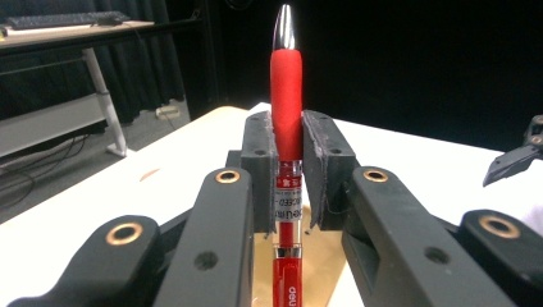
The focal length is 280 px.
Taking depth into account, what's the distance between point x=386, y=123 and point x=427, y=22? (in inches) Just about 13.9 inches.
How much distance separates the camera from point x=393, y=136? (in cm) It's 43.4 centimeters away.
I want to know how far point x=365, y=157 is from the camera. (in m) Around 0.383 meters.
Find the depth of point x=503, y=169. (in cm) Close to 21.5 centimeters.
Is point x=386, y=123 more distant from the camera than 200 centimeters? no
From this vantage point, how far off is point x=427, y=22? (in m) Roughly 0.843 meters from the viewpoint.
